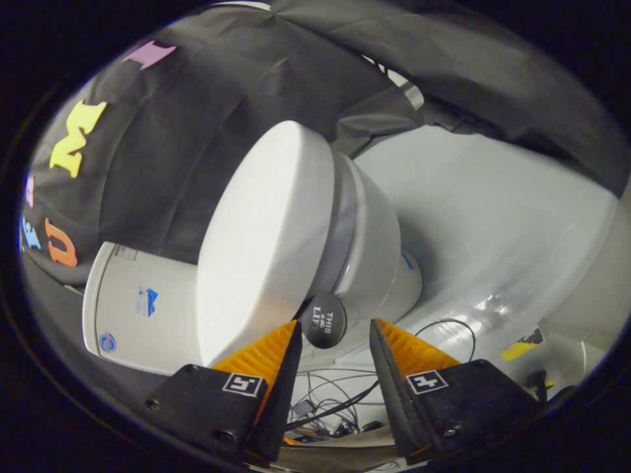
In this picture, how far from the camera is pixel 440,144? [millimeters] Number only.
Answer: 544
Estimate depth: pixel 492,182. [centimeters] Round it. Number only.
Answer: 38
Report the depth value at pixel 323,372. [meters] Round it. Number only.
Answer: 0.56
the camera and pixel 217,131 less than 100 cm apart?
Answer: yep
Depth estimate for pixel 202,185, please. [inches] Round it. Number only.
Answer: 31
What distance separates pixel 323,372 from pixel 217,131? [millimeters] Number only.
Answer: 1062
